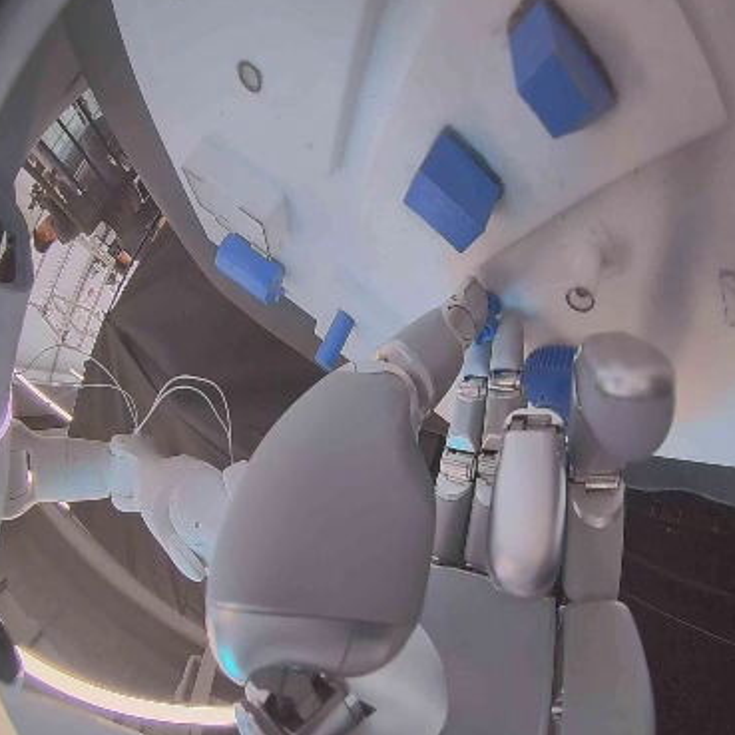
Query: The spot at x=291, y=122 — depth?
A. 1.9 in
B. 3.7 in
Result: B. 3.7 in
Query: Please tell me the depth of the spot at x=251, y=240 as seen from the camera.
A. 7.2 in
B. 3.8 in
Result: A. 7.2 in
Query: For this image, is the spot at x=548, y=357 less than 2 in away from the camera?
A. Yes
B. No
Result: B. No
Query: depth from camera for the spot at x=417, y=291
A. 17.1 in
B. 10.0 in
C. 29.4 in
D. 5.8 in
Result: D. 5.8 in
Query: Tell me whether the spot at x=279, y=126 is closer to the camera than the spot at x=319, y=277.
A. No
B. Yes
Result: B. Yes
